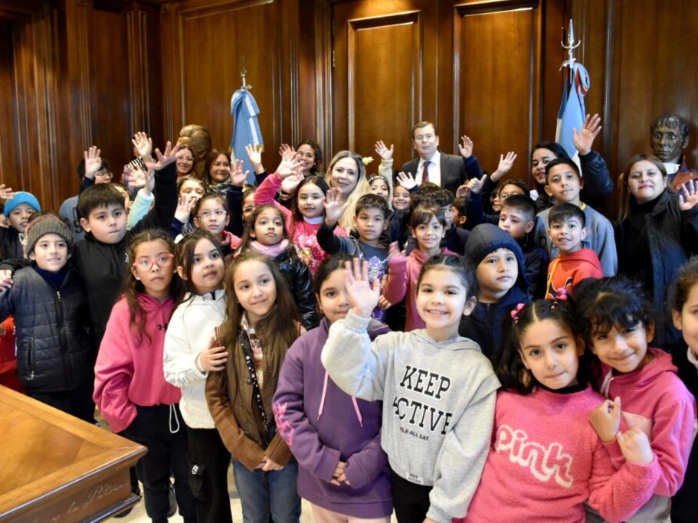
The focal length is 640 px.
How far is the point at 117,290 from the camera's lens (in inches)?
99.4

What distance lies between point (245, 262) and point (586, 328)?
998 mm

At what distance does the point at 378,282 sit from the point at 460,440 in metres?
0.43

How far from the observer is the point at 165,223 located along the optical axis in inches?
111

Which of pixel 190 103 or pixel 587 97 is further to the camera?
pixel 190 103

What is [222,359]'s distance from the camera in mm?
1894

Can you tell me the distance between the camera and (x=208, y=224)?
9.28 ft

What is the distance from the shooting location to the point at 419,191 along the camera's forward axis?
11.3 feet

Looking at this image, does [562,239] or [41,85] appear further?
[41,85]

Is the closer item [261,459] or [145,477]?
[261,459]

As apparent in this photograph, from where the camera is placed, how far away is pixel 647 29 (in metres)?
3.91

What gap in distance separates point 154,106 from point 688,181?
4493mm

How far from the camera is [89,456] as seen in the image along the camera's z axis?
4.52 ft

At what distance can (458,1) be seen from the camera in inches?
188

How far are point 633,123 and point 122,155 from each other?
4.21 m

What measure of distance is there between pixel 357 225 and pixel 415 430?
55.2 inches

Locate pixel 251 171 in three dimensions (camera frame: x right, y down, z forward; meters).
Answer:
(-0.76, -0.71, 4.99)

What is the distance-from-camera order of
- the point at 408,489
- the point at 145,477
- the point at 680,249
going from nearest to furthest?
the point at 408,489 → the point at 145,477 → the point at 680,249

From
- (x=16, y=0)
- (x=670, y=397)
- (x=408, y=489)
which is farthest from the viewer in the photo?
(x=16, y=0)

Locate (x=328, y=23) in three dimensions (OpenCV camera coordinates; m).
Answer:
(-0.17, -1.96, 5.27)

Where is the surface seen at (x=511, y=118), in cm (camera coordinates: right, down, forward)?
(119, -105, 469)

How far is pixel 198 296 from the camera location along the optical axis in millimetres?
2110

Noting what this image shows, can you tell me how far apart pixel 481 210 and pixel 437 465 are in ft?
6.56
